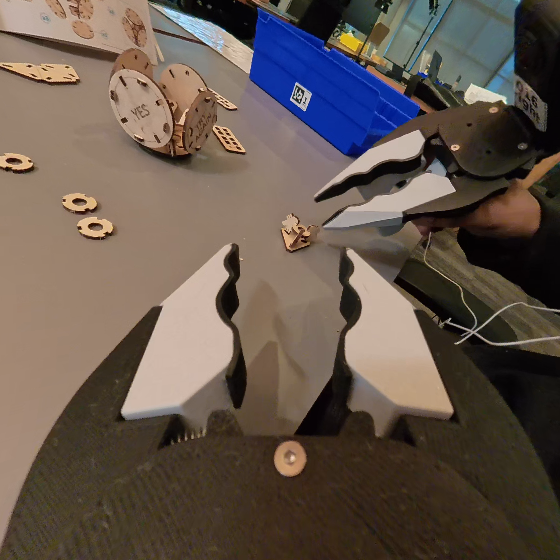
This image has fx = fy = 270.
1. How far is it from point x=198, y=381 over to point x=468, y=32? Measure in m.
7.408 metres
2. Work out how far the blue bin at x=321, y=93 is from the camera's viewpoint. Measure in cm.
44.3 centimetres
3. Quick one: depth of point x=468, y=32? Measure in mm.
4706 millimetres
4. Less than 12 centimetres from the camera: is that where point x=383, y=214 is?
No
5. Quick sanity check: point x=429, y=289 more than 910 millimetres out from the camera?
No
